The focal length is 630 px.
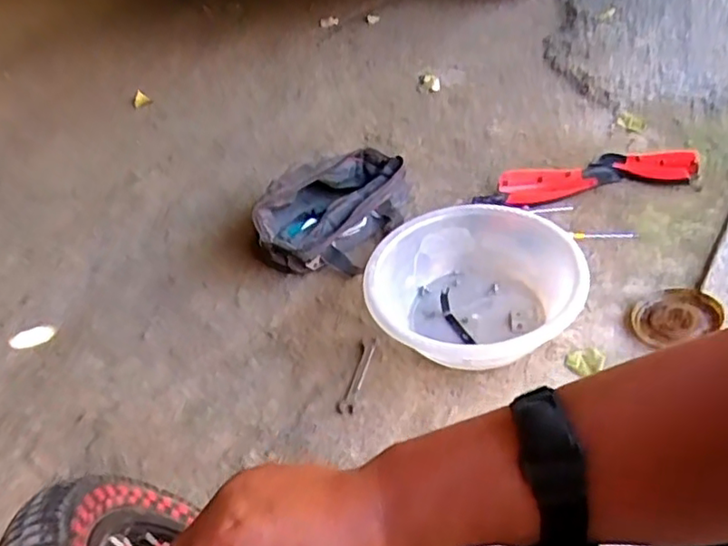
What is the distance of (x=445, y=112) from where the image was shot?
1.592m

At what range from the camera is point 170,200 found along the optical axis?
143.7cm

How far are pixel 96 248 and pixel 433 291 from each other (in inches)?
29.20

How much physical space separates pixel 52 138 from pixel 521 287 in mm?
1311

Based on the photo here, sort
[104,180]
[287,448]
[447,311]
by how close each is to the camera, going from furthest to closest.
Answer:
[104,180]
[447,311]
[287,448]

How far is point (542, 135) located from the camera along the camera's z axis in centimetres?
141.5

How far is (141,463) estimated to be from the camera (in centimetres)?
95.1

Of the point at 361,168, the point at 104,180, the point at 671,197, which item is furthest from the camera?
the point at 104,180

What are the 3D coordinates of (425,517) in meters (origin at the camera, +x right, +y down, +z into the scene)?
(0.029, 0.113, 0.289)

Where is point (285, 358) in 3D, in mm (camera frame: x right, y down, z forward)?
(-132, 143, 1050)

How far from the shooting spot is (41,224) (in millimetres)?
1423

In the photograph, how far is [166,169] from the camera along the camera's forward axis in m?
1.540

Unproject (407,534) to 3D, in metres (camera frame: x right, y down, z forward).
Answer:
(0.020, 0.120, 0.287)

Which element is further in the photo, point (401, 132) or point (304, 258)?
point (401, 132)

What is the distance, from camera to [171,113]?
1.760m

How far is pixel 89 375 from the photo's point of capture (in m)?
1.103

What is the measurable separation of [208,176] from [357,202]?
0.479 metres

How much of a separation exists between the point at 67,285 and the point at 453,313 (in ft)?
2.573

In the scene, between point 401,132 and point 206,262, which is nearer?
point 206,262

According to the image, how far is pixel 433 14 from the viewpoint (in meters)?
1.847

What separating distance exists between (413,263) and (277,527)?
0.860m

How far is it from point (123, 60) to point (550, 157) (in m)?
1.328

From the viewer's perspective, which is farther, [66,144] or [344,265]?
[66,144]
